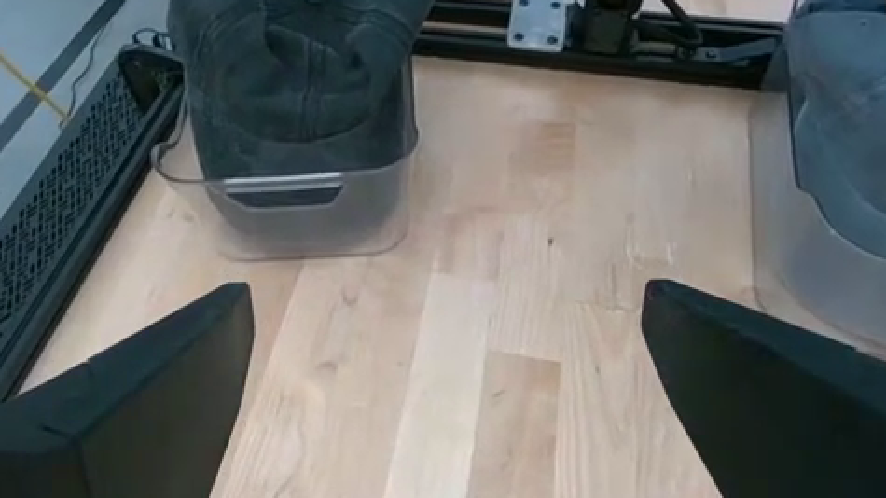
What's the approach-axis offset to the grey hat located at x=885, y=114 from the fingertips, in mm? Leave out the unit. 247
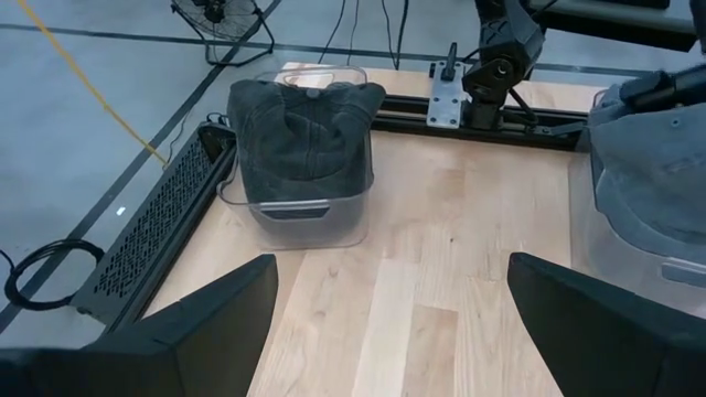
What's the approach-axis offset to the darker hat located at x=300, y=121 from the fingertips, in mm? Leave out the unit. 333
